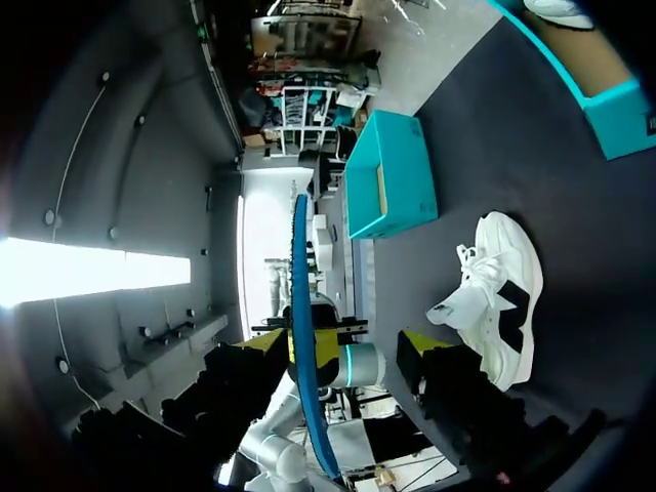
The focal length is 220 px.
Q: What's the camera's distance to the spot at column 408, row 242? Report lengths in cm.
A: I'd estimate 64.2 centimetres.
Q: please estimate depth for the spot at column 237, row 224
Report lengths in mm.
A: Estimated at 4403 millimetres.
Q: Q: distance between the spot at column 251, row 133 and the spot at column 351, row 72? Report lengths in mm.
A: ~2618 millimetres
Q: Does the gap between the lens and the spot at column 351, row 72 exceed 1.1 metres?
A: Yes.
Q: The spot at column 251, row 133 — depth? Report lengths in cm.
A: Roughly 384.1 centimetres.
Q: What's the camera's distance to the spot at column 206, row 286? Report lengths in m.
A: Somewhere near 4.052 metres.
